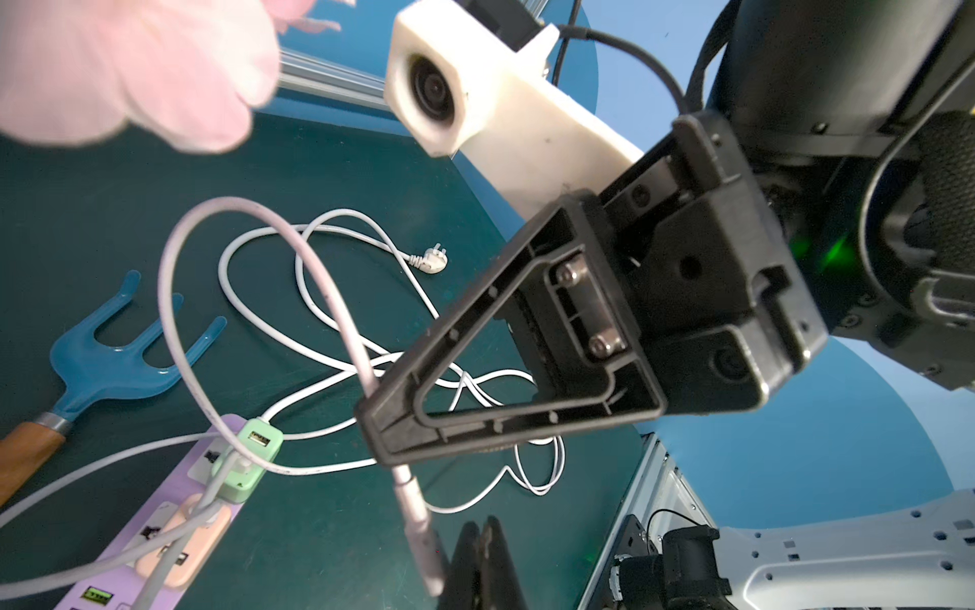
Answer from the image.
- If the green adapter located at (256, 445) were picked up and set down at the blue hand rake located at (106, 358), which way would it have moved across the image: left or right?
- left
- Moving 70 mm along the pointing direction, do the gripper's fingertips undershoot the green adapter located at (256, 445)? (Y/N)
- Y
